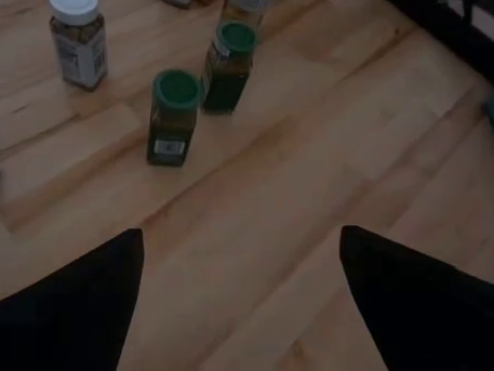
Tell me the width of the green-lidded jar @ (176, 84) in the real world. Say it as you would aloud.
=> Four centimetres.
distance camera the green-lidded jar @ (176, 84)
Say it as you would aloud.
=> Thirty-one centimetres.
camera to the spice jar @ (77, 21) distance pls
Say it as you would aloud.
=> Thirty-three centimetres.
